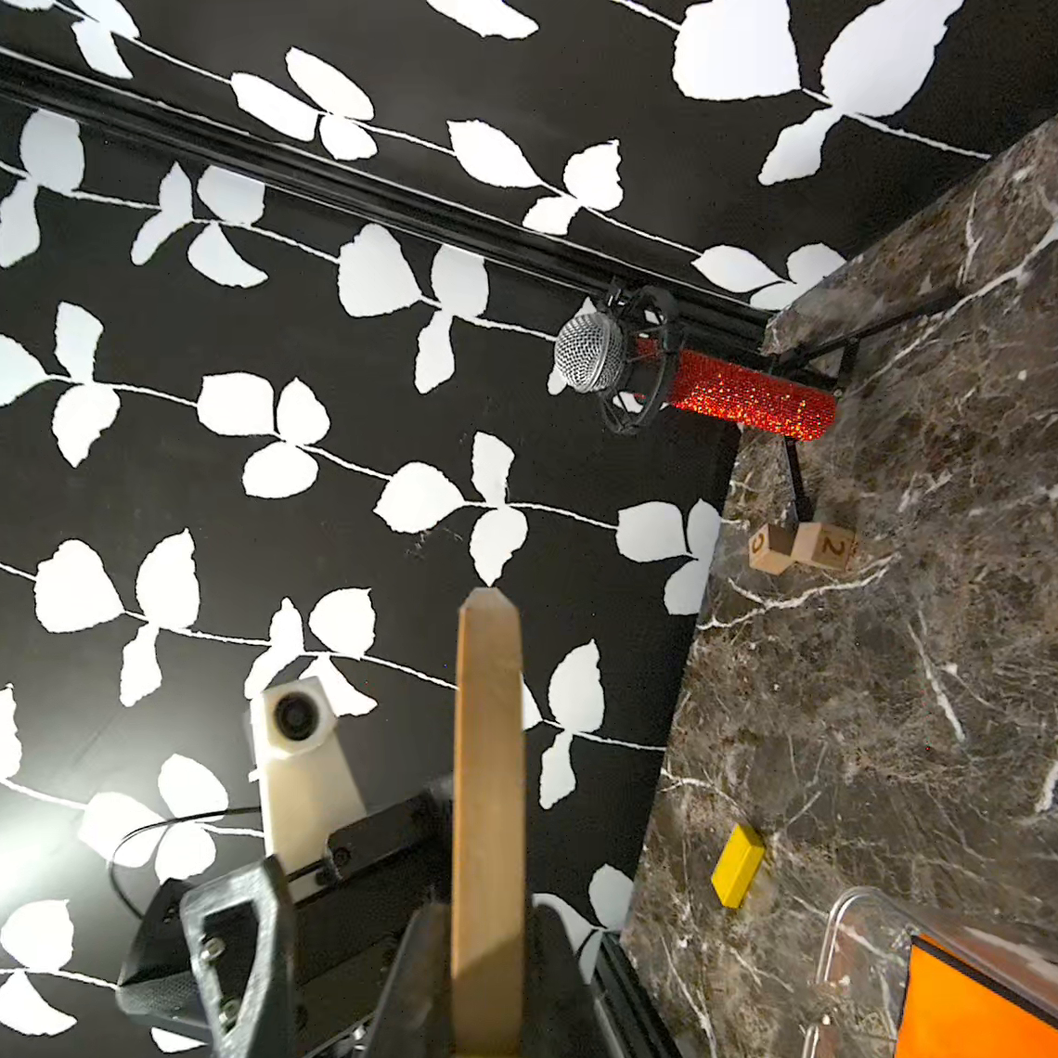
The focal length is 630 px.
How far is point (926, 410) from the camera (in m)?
0.454
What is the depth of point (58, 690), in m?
0.710
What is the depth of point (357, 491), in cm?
74.3
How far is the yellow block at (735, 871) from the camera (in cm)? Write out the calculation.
True span ≈ 6.4 cm
Edge pixels: (721, 901), (754, 832)
Span in pixels = √((754 − 721)² + (901 − 832)²) = 76 px
Distance from the camera = focal length × true span / span in pixels = 630 × 6.4 / 76 = 53.1 cm
